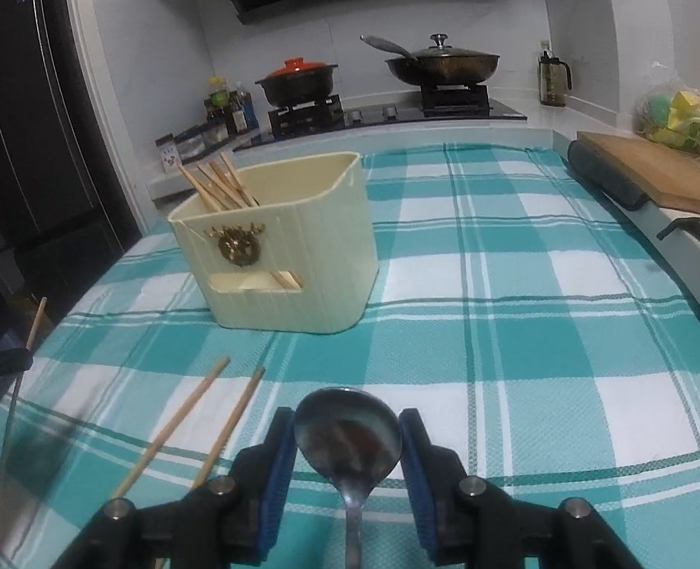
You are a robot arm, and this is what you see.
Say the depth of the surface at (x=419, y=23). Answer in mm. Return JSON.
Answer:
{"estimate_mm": 983}
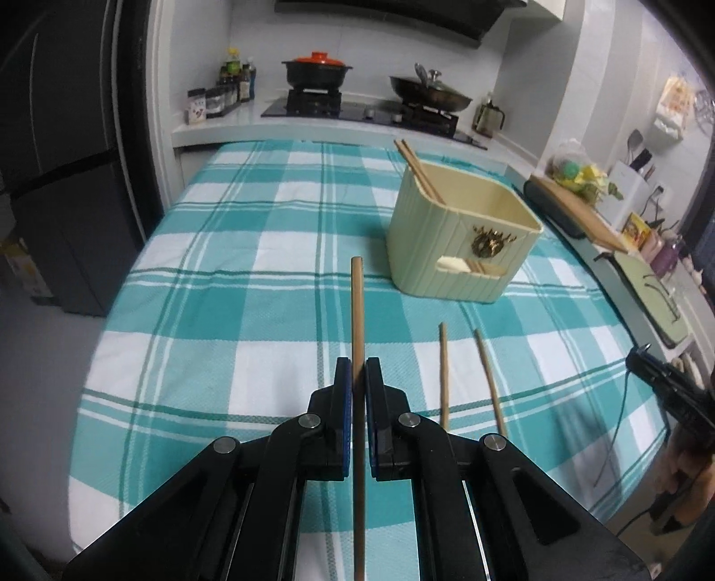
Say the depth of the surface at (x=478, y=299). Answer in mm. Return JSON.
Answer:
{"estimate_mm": 333}
